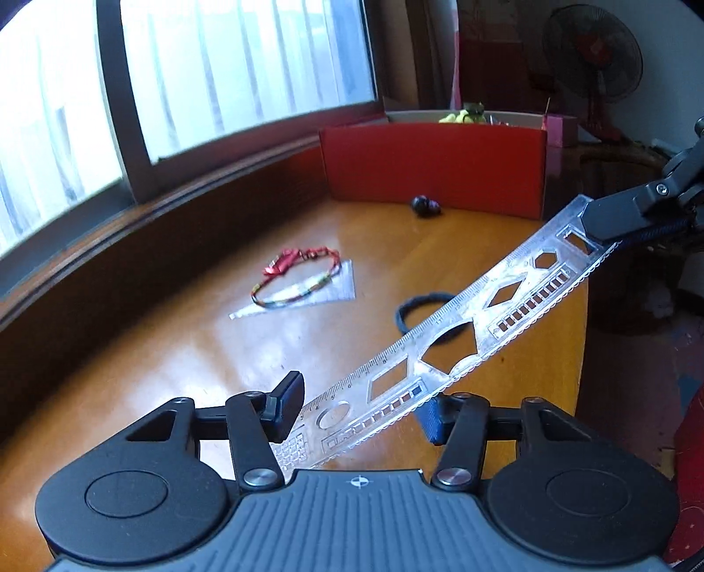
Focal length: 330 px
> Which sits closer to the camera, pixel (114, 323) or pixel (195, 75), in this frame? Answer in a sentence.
Between pixel (114, 323) and pixel (195, 75), the one more in the foreground is pixel (114, 323).
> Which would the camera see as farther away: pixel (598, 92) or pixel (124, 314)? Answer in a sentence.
Looking at pixel (598, 92) and pixel (124, 314), the one further back is pixel (598, 92).
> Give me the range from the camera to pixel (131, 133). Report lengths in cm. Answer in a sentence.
The depth of pixel (131, 133) is 34.4 centimetres.
